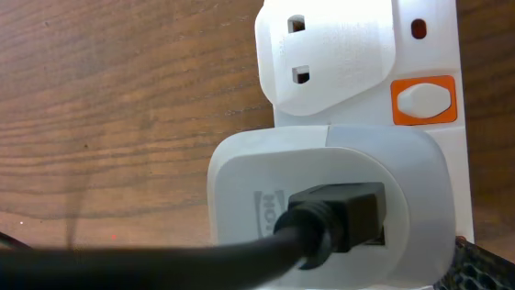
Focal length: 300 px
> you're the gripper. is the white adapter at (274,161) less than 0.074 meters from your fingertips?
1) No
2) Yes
2) Yes
